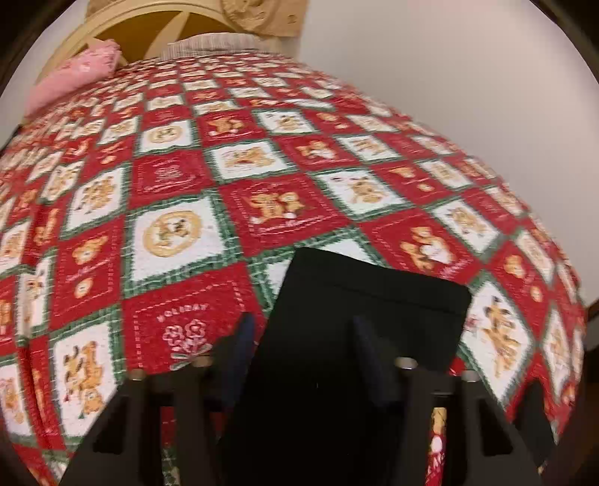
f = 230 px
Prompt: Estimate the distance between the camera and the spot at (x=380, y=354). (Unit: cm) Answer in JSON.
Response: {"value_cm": 8.4}

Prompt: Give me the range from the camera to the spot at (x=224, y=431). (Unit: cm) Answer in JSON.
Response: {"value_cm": 8.8}

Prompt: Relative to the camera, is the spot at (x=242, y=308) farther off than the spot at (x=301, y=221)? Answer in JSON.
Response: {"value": false}

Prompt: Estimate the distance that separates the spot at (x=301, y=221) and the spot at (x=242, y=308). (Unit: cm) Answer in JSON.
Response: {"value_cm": 8.9}

